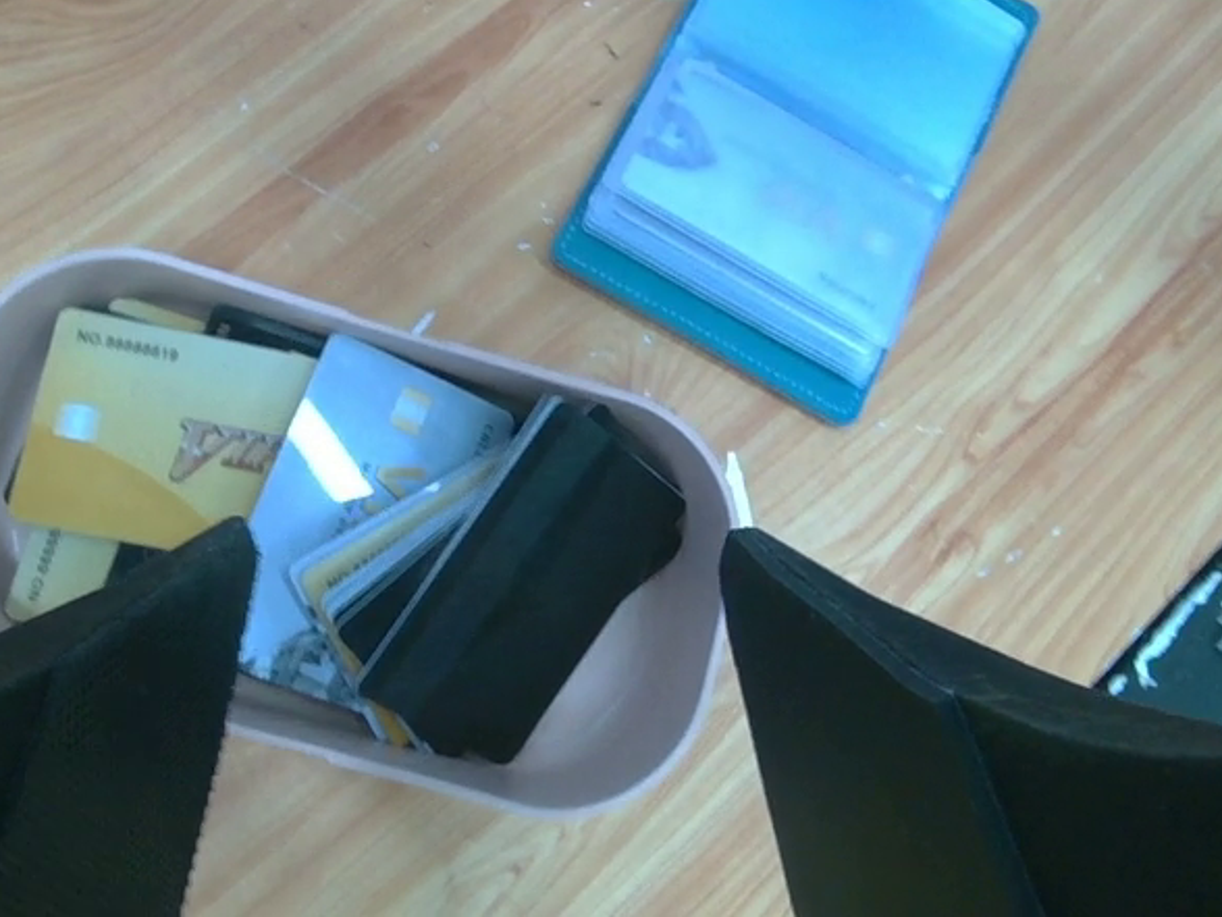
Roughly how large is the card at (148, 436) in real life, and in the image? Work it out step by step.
Physical span ~ 5.9 cm
Edge pixels: (34, 412), (274, 463)
Apparent span = sqrt((274 - 34)**2 + (463 - 412)**2) = 245 px
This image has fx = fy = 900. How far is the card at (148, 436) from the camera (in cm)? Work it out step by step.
Distance from the camera = focal length * physical span / apparent span = 900 * 5.9 / 245 = 21.7 cm
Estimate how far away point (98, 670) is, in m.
0.090
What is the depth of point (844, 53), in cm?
27.6
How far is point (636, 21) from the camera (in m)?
0.281
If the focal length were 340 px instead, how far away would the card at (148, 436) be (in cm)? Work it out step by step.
Distance from the camera = focal length * physical span / apparent span = 340 * 5.9 / 245 = 8.2 cm
